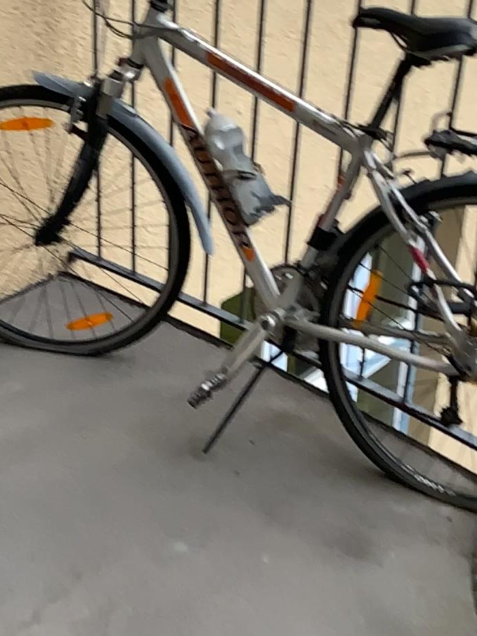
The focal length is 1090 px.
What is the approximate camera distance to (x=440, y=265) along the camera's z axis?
2173mm

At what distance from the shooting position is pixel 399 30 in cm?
204

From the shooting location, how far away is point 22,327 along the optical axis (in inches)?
108

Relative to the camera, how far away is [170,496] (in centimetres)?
220

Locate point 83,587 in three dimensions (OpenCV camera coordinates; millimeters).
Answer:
(-281, 488, 1950)

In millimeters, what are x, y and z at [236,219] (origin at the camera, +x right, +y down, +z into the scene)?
(-5, -211, 2334)

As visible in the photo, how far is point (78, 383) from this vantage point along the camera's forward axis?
2.56m

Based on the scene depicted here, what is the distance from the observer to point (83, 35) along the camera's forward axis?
9.41 ft

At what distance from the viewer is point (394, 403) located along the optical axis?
2.33 m

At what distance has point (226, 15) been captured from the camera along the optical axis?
3.14m

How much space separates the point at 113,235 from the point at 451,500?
137 cm

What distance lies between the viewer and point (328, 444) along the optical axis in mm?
2385

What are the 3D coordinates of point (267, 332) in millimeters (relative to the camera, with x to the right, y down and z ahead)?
(61, 31, 2333)
